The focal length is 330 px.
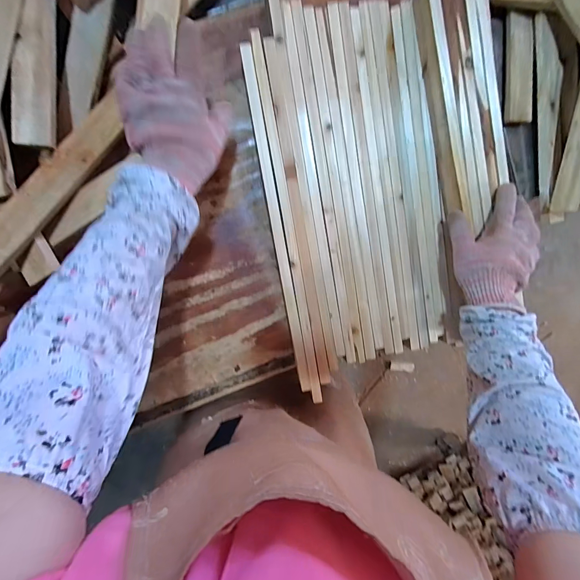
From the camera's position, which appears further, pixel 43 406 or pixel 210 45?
pixel 210 45

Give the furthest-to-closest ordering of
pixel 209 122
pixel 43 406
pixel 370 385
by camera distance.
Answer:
pixel 370 385 → pixel 209 122 → pixel 43 406

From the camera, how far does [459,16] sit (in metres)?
0.423

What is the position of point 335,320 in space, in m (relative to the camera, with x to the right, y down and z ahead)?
(0.069, 0.046, 0.499)

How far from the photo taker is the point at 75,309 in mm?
270

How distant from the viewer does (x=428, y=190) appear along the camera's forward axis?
1.610ft

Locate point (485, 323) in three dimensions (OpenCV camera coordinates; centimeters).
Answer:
(24.0, 4.1, 40.7)

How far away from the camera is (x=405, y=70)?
1.519ft

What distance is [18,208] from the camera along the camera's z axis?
14.93 inches

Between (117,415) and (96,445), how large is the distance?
3.7cm

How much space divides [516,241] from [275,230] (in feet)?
1.048

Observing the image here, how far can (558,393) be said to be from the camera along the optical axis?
1.151 feet

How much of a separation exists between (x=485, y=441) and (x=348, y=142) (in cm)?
41.3

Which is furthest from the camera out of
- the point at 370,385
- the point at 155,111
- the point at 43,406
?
the point at 370,385

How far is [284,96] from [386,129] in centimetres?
15.0

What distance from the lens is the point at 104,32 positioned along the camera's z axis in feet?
1.353

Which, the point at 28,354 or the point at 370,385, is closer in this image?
the point at 28,354

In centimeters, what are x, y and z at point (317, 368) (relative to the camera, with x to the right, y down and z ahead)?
(4.2, 11.9, 50.7)

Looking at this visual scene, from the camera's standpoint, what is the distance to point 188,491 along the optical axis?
0.233m

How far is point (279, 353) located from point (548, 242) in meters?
1.278

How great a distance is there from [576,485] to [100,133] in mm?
618

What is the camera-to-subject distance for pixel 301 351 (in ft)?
1.636

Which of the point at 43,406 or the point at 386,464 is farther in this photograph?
the point at 386,464
